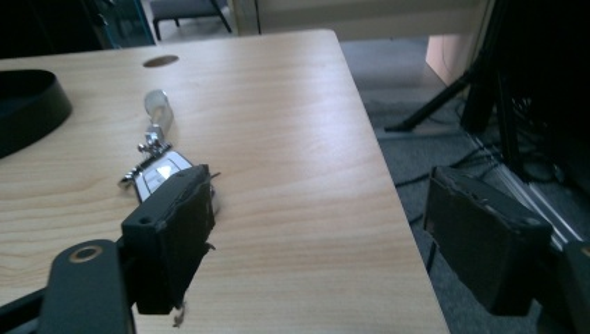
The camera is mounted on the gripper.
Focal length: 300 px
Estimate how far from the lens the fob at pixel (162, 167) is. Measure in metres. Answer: 0.195 metres
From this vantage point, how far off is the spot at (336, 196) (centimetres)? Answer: 18.2 centimetres
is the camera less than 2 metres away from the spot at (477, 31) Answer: yes
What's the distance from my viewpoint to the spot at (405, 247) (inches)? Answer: 5.9 inches
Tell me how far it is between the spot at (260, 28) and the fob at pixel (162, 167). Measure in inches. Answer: 57.0 inches
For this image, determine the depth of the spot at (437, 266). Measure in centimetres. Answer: 86.2 centimetres
